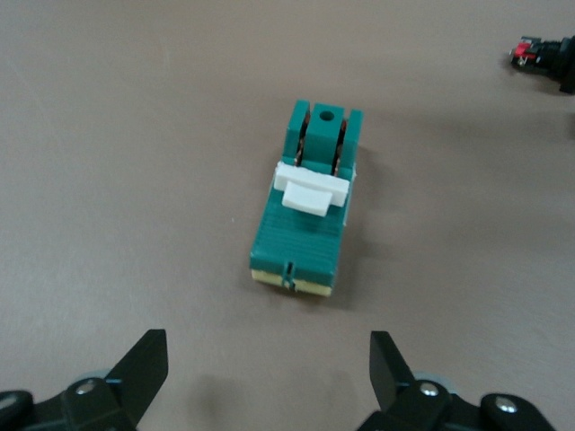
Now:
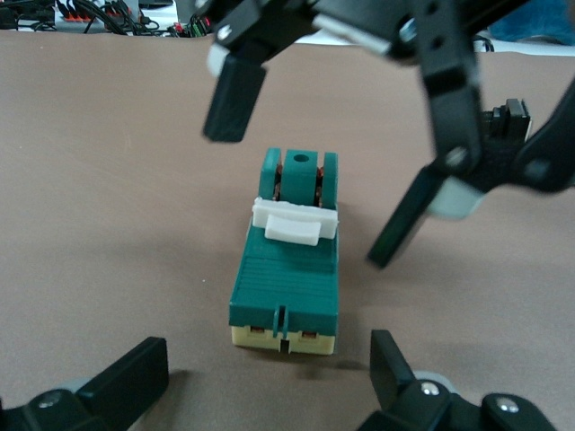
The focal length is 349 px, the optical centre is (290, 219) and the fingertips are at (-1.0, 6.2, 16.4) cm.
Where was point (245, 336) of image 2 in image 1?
[262, 276]
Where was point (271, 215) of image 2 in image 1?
[290, 182]
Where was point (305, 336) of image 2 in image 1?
[308, 282]
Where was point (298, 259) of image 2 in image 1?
[310, 221]
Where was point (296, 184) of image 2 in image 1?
[319, 143]
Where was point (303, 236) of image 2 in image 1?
[314, 208]
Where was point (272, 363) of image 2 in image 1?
[282, 297]
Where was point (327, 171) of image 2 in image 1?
[349, 133]
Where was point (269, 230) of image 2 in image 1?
[285, 199]
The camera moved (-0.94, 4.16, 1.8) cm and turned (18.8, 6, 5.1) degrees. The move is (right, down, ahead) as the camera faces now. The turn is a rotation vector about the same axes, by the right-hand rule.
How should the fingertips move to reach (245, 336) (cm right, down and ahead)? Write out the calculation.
In image 1: (262, 276)
Lens distortion: small
With the camera's turn undone = (262, 276) rotated by (-18.8, -6, -5.1) degrees = (230, 411)
Shift in y = 411 − 336 = 75 px
Pixels from centre = 411 − 219 = 192 px
Depth = (focal length × move down − pixels from centre × move ahead) ÷ shift = (349 × 4.16 − 192 × 1.8) ÷ 75 = (1451.84 − 345.6) ÷ 75 = 1106.24 ÷ 75 = 14.7 cm
Right of the camera = (x − centre x) × depth ÷ focal length = (245 − 290) × 14.7 ÷ 349 = -1.9 cm
Down from the camera = (y − centre y) × depth ÷ focal length = (336 − 219) × 14.7 ÷ 349 = 4.9 cm
Offset = (right, down, depth) − fingertips = (-1.9, 4.9, 14.7) − (-1.0, 6.2, 16.4) = (-0.9, -1.3, -1.7) cm
Would the fingertips close on that exact spot? maybe
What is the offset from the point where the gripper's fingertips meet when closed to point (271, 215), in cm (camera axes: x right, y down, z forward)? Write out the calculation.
In image 1: (290, 182)
Lens distortion: small
With the camera's turn undone = (290, 182) rotated by (-18.8, -6, -5.1) degrees = (255, 300)
Shift in y = 300 − 215 = 85 px
Pixels from centre = 300 − 219 = 81 px
Depth = (focal length × move down − pixels from centre × move ahead) ÷ shift = (349 × 4.16 − 81 × 1.8) ÷ 85 = (1451.84 − 145.8) ÷ 85 = 1306.04 ÷ 85 = 15.4 cm
Right of the camera = (x − centre x) × depth ÷ focal length = (271 − 290) × 15.4 ÷ 349 = -0.8 cm
Down from the camera = (y − centre y) × depth ÷ focal length = (215 − 219) × 15.4 ÷ 349 = -0.2 cm
Offset = (right, down, depth) − fingertips = (-0.8, -0.2, 15.4) − (-1.0, 6.2, 16.4) = (0.2, -6.4, -1.0) cm
Would the fingertips close on that exact spot? no
